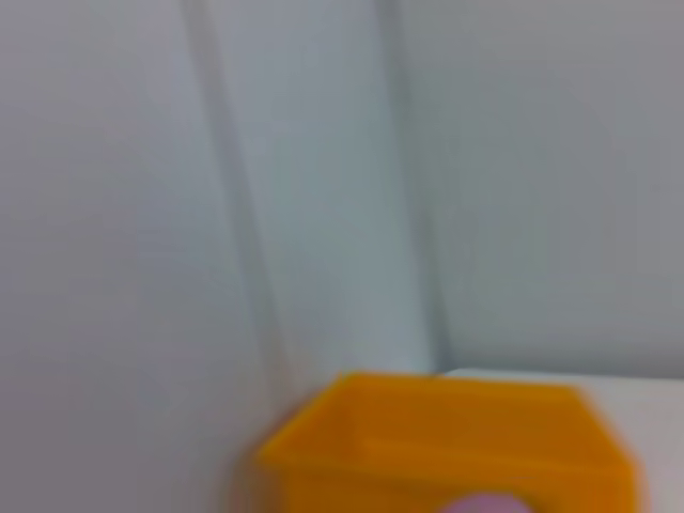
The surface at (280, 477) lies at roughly 43.0 cm from the camera.
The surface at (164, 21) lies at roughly 39.9 cm from the camera.
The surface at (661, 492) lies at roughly 51.9 cm from the camera.
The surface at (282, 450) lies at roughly 44.1 cm from the camera.
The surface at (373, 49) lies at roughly 70.4 cm from the camera.
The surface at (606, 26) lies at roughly 68.0 cm from the camera.
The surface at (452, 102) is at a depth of 77.0 cm.
